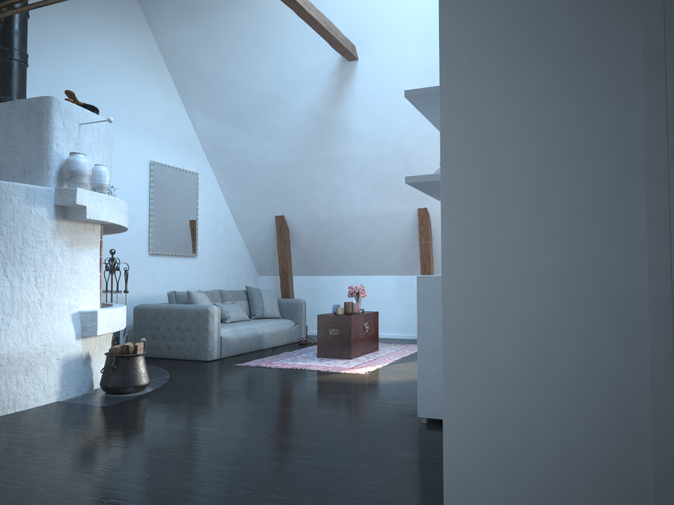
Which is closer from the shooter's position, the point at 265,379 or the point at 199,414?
the point at 199,414

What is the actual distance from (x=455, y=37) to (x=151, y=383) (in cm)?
438

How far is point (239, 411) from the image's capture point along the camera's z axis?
13.0 ft

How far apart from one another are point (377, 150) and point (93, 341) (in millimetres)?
4298

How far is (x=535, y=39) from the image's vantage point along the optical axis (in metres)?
1.28

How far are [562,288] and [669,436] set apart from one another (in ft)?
1.12

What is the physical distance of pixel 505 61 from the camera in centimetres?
138

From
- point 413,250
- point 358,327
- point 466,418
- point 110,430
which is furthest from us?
point 413,250

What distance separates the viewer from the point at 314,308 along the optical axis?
941 centimetres

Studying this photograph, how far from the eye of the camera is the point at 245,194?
8.78 m

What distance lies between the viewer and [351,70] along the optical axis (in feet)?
23.0

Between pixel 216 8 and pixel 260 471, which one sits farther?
pixel 216 8

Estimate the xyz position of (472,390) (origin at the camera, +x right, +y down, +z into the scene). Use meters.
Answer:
(0.34, 0.35, 1.48)

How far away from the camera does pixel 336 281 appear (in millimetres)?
9278

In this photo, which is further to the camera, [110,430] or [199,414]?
[199,414]

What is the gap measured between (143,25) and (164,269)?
3123mm

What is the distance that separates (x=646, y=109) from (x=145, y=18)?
24.9 feet

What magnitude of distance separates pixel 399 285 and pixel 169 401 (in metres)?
5.09

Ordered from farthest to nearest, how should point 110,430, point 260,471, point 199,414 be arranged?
point 199,414 → point 110,430 → point 260,471

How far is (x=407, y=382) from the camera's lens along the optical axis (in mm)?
5078

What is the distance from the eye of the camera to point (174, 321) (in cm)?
654

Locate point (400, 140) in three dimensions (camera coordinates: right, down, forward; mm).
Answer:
(806, -1424, 7407)

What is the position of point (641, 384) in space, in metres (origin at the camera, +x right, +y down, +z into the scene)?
(0.53, 0.23, 1.01)
